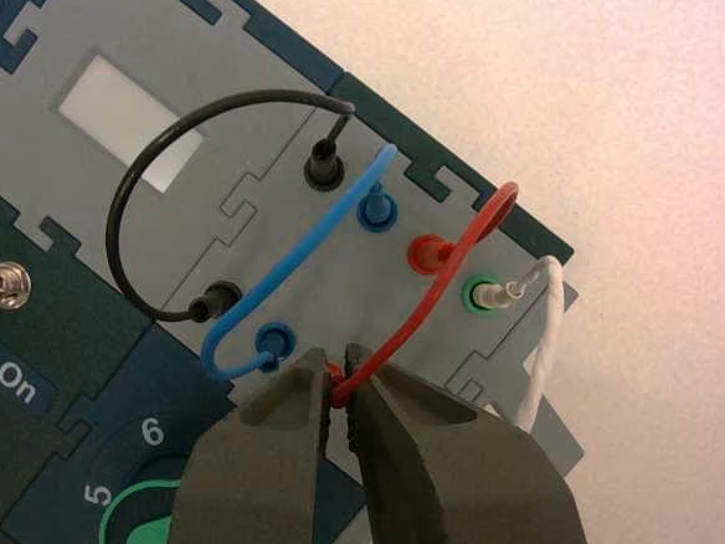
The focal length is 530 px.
* **estimated depth of the spot at pixel (152,328):** 17.9 cm.
* **measured depth of the spot at pixel (10,323):** 17.7 cm.
* **depth order the spot at pixel (482,376) vs the spot at pixel (626,337) - farther:** The spot at pixel (626,337).
* **the spot at pixel (121,509) camera depth:** 16.2 cm.
